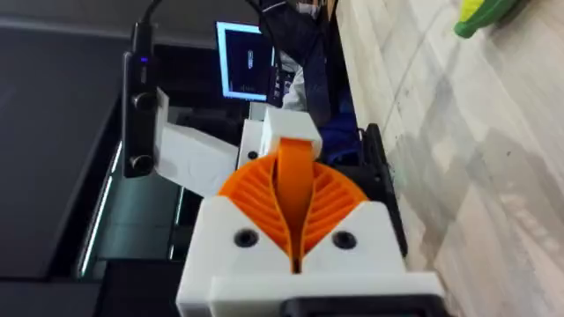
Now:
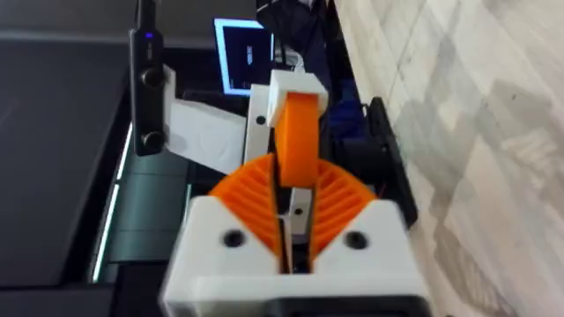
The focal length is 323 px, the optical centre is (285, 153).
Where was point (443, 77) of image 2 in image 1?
[440, 116]
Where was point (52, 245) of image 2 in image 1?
[40, 240]
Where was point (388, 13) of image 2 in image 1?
[388, 41]
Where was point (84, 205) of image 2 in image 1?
[75, 201]
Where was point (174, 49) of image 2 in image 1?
[172, 47]
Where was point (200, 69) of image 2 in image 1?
[200, 68]
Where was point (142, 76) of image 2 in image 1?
[134, 99]
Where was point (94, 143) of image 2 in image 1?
[89, 138]
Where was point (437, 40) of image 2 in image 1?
[435, 78]
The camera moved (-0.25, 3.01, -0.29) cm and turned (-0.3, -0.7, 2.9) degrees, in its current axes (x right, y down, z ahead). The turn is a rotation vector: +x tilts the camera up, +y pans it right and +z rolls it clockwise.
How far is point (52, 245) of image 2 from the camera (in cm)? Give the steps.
Same point in image 1: (40, 240)
Lens distortion: small
Corrected for the turn = (40, 240) rotated by (0.3, 0.7, -2.9) degrees = (51, 249)
Parallax in y = 249 - 245 = 4 px, too small to triangulate
Depth ~ 216.6 cm
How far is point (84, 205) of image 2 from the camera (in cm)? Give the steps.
Same point in image 1: (75, 201)
Lens distortion: small
Corrected for the turn = (75, 201) rotated by (0.3, 0.7, -2.9) degrees = (83, 209)
Parallax in y = 209 - 205 = 4 px, too small to triangulate
Depth ~ 237.0 cm
